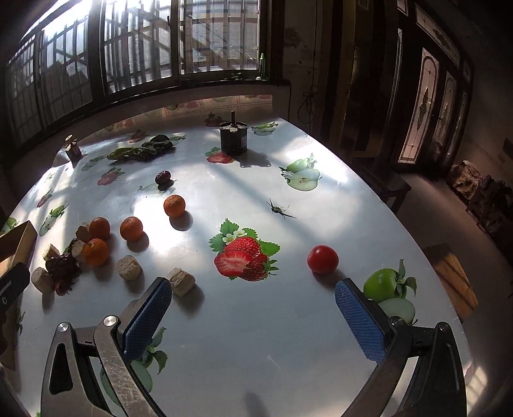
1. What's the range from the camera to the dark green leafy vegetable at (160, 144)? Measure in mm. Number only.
414
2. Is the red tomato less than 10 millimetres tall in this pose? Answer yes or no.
No
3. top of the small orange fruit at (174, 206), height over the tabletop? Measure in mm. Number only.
25
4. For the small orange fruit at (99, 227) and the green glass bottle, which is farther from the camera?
green glass bottle
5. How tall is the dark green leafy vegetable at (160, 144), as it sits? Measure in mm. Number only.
28
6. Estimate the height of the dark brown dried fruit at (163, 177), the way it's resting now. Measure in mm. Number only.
16
